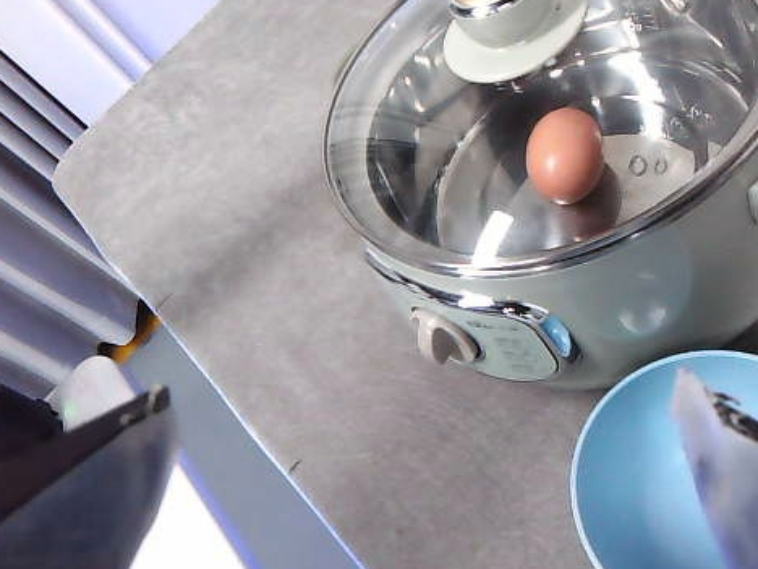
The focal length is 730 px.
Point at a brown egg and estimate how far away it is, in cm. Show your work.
Pixel: (566, 154)
Opposite edges: (565, 107), (565, 205)
Size in the image = 205 − 107 = 98 px
Actual size ≈ 5.2 cm
Distance from the camera = focal length × actual size ÷ size in the image = 730 × 5.2 ÷ 98 = 38.7 cm
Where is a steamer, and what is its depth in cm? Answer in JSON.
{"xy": [600, 269], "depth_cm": 29.6}
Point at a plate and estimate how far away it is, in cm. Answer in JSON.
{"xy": [640, 503], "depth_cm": 34.5}
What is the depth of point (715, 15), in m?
0.360
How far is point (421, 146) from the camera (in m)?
0.428
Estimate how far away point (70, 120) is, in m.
1.199
